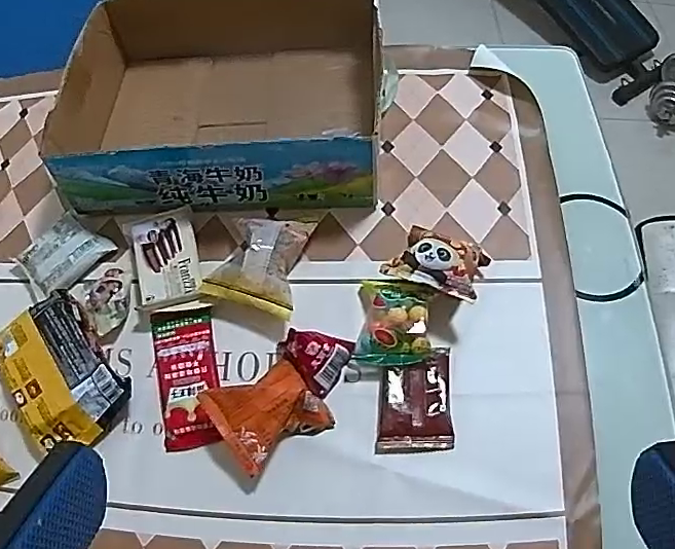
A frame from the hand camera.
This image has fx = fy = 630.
Range to the orange packet at (261, 415)? ~0.510 meters
Please tell me the depth of the large yellow-black bag at (55, 369) as seen from the camera. ~0.542 meters
Is it the panda packet at (441, 261) or the open cardboard box at (220, 92) that's farther from the camera? The open cardboard box
How far away from the viewer does the dark red bar at (417, 400) sit? ~0.545 meters
Judging from the image, how far is the panda packet at (441, 261) from point (116, 9)? ~0.491 meters
At what distance from the camera does the red packet at (186, 385) appear? ~0.564 meters
At what distance from the camera does point (245, 320) appear? ~0.596 meters
